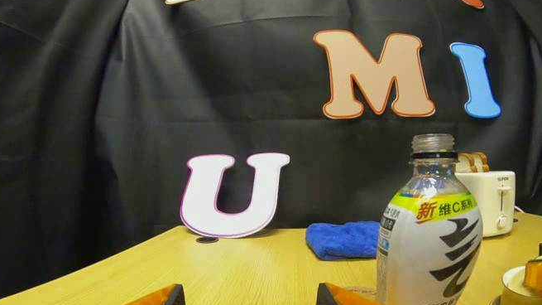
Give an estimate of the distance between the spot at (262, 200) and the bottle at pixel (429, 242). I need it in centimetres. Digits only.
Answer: 55.8
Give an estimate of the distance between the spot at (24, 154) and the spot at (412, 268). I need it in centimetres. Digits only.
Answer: 93.1
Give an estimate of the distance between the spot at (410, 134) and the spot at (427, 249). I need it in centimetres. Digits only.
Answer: 71.4
